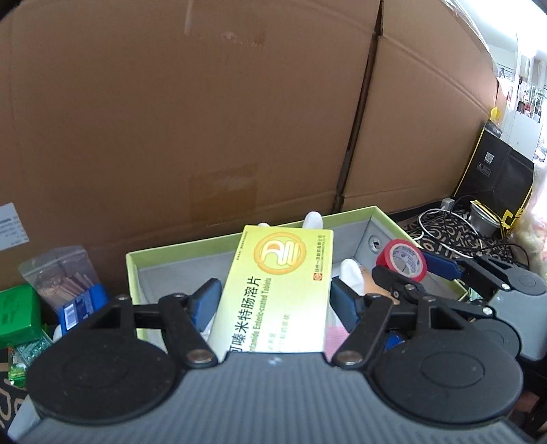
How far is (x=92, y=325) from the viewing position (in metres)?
0.067

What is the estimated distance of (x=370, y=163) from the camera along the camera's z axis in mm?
324

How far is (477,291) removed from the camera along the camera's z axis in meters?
0.150

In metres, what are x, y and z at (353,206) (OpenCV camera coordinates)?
(0.116, -0.022, 0.357)

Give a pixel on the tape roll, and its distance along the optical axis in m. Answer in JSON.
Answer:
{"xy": [402, 260], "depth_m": 0.200}

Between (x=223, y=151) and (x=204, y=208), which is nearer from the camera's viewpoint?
(x=223, y=151)

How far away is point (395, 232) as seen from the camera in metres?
0.266

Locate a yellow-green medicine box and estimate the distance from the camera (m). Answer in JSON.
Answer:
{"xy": [277, 290], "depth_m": 0.135}

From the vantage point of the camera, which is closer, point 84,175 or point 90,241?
point 84,175

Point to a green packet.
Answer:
(17, 314)

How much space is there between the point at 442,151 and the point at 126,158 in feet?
1.756

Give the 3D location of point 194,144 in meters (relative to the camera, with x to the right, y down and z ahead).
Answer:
(-0.065, -0.063, 0.193)

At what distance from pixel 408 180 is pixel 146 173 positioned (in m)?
0.410

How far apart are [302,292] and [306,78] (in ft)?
0.622

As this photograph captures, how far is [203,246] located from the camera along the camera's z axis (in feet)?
0.707

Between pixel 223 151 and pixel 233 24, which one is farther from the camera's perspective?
pixel 223 151

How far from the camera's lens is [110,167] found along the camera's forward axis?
0.164 metres

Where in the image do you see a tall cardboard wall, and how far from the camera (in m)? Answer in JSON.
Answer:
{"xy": [205, 102], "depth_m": 0.179}

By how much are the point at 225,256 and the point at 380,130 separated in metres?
0.250

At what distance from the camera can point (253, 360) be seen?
6.1cm

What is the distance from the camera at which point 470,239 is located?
1.447 ft
